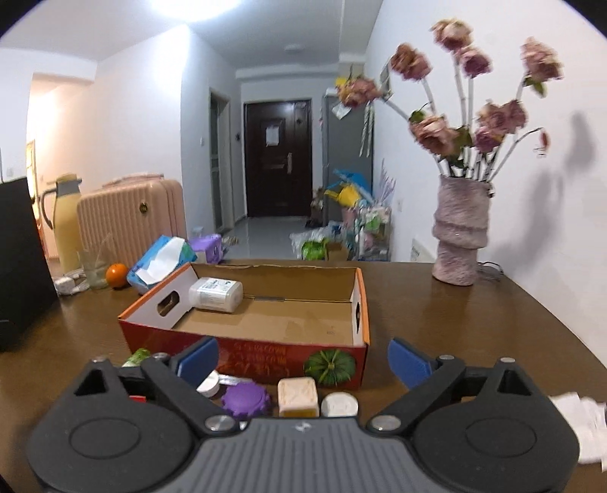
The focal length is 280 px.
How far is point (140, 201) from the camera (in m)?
0.570
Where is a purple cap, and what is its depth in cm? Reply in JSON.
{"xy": [246, 398], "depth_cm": 28.3}
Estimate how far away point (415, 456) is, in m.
0.045
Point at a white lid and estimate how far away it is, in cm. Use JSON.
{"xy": [340, 405], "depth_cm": 28.3}
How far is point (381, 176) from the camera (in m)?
2.432
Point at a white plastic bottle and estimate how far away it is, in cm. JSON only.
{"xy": [215, 294], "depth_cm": 47.2}
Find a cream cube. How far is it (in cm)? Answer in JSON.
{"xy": [298, 396], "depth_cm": 27.0}
